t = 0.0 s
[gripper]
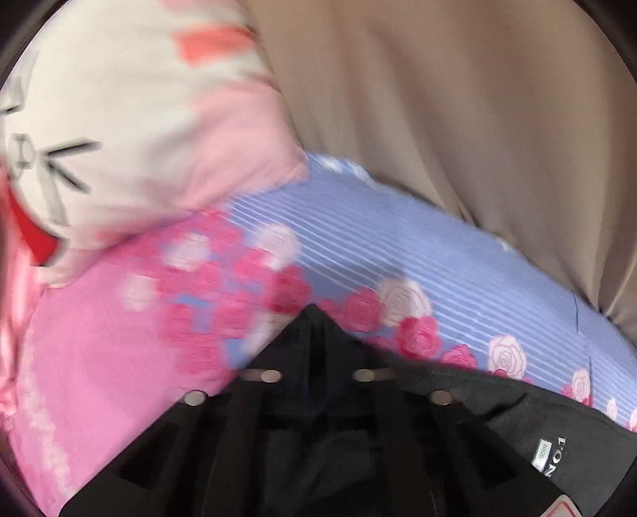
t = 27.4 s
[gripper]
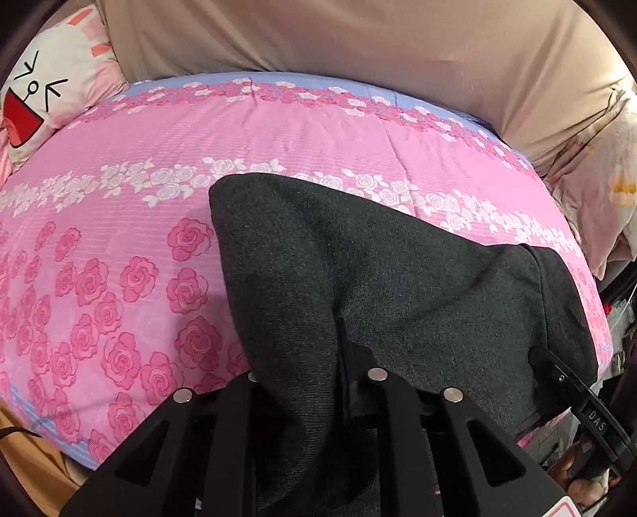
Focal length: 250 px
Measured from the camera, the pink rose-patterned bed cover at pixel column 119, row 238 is 149 mm away.
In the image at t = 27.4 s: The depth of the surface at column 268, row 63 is 396 mm.
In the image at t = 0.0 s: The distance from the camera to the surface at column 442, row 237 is 197 mm.
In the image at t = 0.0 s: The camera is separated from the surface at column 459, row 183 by 179 mm.
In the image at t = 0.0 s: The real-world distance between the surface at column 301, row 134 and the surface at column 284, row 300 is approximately 190 mm.
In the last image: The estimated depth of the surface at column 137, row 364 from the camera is 109 mm.
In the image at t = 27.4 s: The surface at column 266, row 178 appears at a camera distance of 155 mm.
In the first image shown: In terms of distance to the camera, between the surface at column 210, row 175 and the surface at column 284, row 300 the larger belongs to the surface at column 210, row 175.
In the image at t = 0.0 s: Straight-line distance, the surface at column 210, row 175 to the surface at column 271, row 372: 182 mm.
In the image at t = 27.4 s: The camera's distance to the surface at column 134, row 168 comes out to 194 mm.
